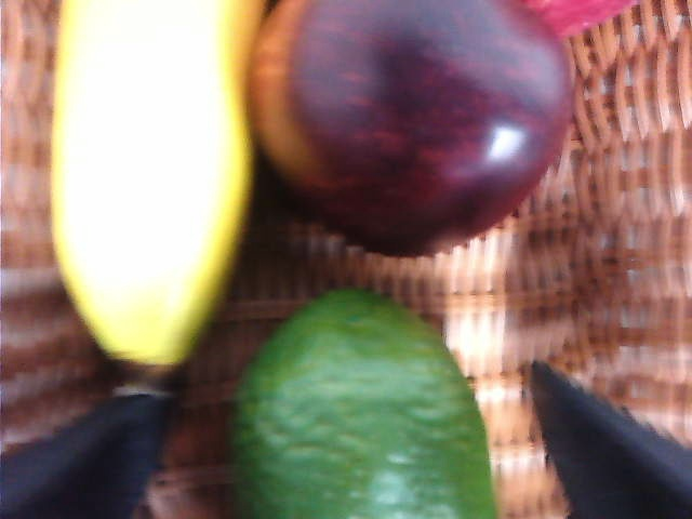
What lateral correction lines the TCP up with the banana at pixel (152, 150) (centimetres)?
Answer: 4.0 centimetres left
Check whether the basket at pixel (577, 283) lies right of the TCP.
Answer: yes
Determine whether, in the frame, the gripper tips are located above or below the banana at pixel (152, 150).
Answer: below
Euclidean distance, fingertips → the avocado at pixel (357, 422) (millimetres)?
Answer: 29 millimetres
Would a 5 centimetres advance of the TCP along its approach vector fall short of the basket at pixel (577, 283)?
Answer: no
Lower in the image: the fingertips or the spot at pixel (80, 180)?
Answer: the fingertips
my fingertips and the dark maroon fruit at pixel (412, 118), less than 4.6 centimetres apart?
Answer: no
